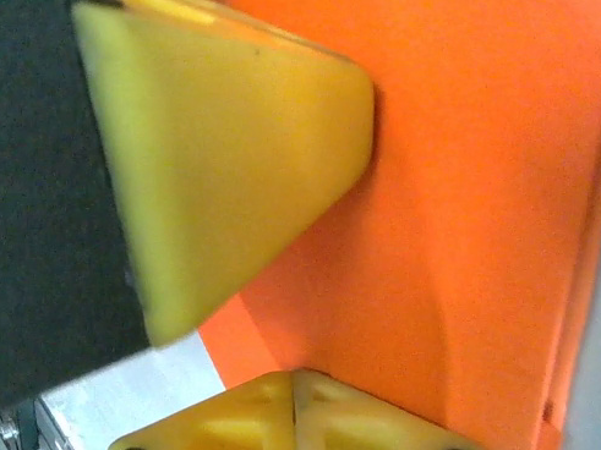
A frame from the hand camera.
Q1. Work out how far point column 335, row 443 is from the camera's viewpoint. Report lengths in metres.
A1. 0.072 m

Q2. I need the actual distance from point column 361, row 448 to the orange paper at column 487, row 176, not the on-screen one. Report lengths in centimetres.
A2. 4.4 cm

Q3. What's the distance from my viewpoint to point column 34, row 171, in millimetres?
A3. 39 mm

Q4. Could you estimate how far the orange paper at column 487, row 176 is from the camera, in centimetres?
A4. 5.8 cm

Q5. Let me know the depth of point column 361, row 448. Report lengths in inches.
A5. 2.9 in

